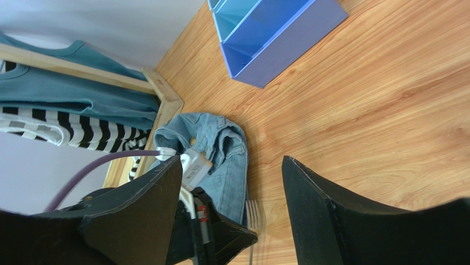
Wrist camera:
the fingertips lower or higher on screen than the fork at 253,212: Higher.
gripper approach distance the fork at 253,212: 65 mm.
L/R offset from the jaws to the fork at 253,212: 37 mm right.
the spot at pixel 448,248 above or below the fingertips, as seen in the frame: Below.
